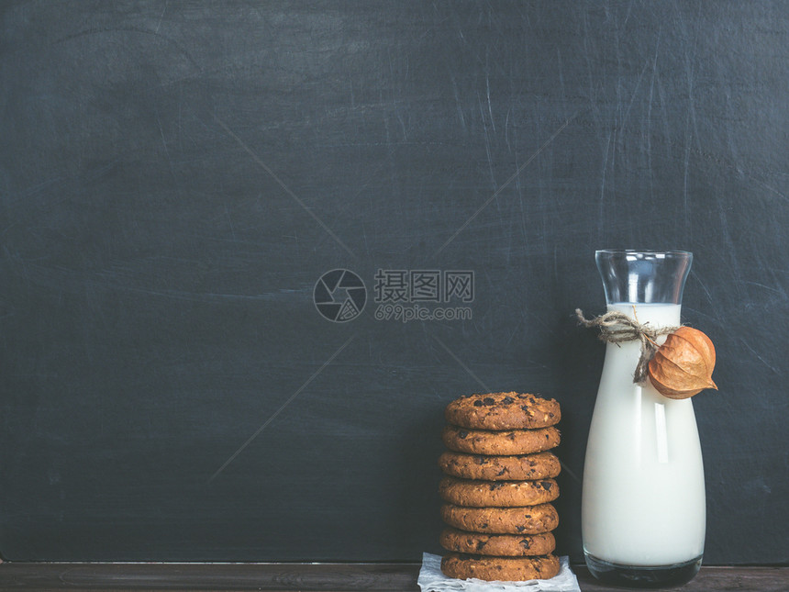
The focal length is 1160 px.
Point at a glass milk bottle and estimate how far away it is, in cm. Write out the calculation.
Location: (641, 443)
Edges: (638, 253), (644, 586)
Span in the image = sqrt((644 - 638)^2 + (586 - 253)^2) = 333 px
Physical span ≈ 18.5 cm
Distance from the camera = focal length * physical span / span in the image = 1160 * 18.5 / 333 = 64.4 cm
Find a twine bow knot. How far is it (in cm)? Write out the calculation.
Location: (627, 333)
Edges: (576, 308), (656, 351)
Span in the image = sqrt((656 - 576)^2 + (351 - 308)^2) = 91 px
Physical span ≈ 5.0 cm
Distance from the camera = focal length * physical span / span in the image = 1160 * 5.0 / 91 = 63.7 cm
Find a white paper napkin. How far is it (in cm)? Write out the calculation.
Location: (482, 586)
Edges: (419, 578), (577, 584)
Span in the image = sqrt((577 - 419)^2 + (584 - 578)^2) = 158 px
Physical span ≈ 8.8 cm
Distance from the camera = focal length * physical span / span in the image = 1160 * 8.8 / 158 = 64.6 cm
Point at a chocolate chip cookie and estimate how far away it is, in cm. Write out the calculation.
Location: (500, 466)
Edges: (438, 464), (561, 467)
Span in the image = sqrt((561 - 438)^2 + (467 - 464)^2) = 123 px
Physical span ≈ 6.7 cm
Distance from the camera = focal length * physical span / span in the image = 1160 * 6.7 / 123 = 63.2 cm
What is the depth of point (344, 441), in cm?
71.6
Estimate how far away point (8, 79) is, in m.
0.721
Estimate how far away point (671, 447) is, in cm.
64.4
